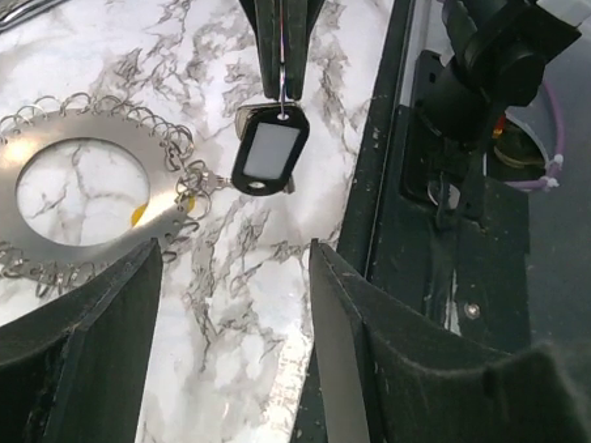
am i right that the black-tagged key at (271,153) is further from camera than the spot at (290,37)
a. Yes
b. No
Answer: a
